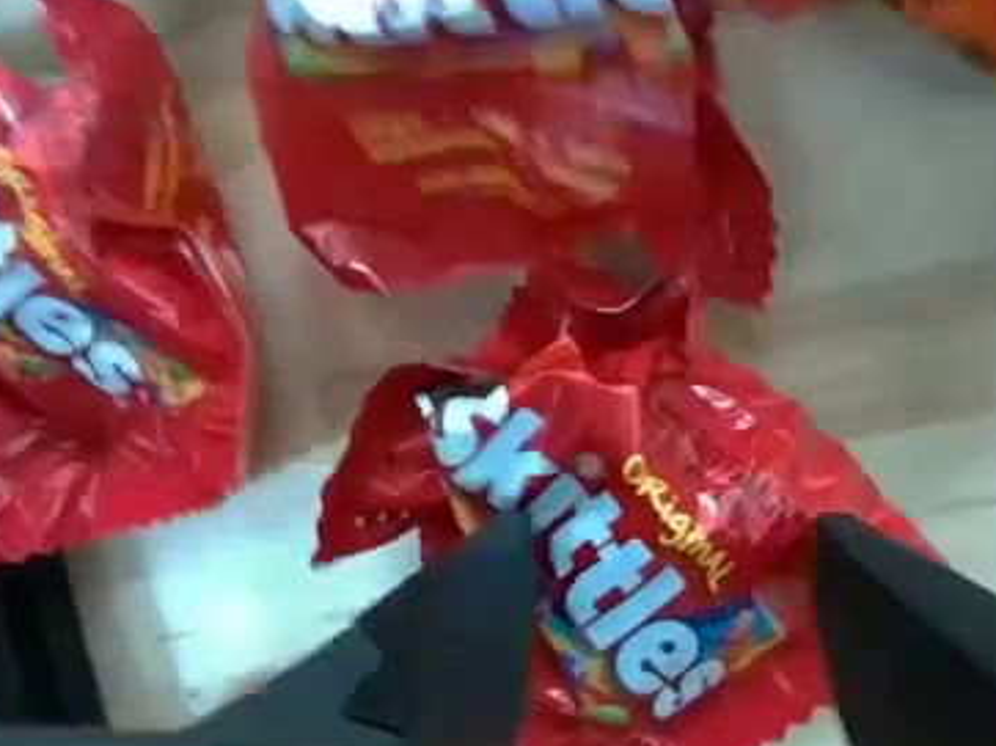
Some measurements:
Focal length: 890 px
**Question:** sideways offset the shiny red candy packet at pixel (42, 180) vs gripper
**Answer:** Left by 7.8 cm

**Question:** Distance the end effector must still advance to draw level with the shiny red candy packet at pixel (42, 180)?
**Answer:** 1.3 cm

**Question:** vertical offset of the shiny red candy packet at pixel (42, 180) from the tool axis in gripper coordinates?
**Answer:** Up by 4.4 cm

